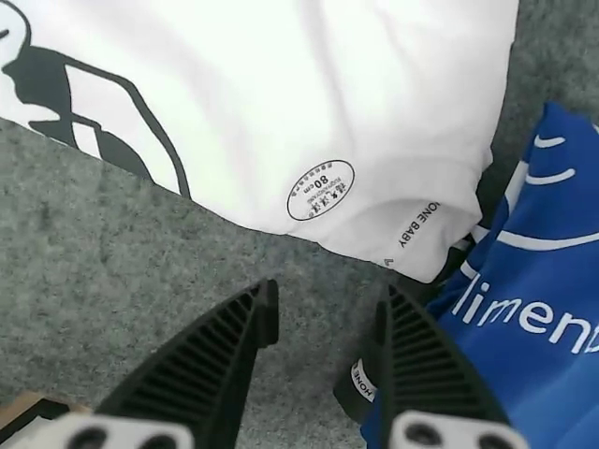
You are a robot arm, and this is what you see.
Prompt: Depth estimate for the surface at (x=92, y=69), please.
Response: 17 cm

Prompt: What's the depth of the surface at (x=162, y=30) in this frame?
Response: 17 cm

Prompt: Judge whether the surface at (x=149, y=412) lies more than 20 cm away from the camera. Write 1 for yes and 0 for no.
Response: 0

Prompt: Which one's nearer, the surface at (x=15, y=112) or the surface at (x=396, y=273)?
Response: the surface at (x=15, y=112)

